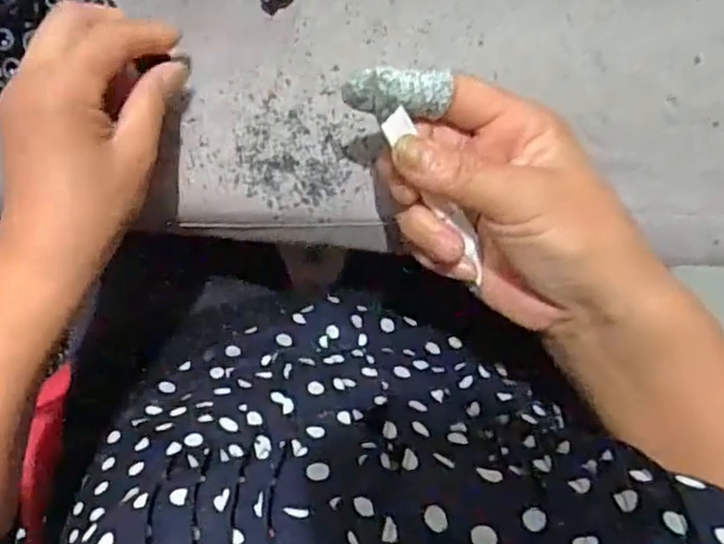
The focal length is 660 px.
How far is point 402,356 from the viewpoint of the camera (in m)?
0.377

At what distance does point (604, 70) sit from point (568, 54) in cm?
1.9

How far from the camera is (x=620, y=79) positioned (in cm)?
36.2

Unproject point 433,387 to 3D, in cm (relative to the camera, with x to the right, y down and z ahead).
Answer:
(3.2, 5.9, 35.6)

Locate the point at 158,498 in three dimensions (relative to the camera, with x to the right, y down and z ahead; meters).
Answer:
(-0.072, 0.080, 0.224)

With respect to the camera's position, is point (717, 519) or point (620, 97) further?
point (620, 97)

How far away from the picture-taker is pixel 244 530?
0.214m

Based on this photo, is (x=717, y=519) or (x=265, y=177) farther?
(x=265, y=177)

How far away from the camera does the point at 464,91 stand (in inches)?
11.79

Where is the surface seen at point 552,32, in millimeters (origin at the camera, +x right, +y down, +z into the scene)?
(89, -118, 356)

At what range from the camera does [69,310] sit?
0.907 feet

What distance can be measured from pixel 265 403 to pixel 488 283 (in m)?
0.120

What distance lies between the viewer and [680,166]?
0.367m

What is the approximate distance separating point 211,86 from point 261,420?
0.574ft

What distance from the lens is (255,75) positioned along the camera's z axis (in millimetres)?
343

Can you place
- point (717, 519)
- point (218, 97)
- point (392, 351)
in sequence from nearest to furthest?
point (717, 519), point (218, 97), point (392, 351)

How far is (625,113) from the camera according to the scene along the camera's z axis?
364 mm

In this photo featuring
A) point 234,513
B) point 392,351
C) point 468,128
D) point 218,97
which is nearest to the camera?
point 234,513

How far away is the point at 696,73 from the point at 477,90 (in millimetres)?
132

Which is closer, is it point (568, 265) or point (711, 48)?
point (568, 265)

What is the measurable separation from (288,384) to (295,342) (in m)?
0.052

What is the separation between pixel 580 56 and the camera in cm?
35.9

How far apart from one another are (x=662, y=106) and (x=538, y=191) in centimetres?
12.9
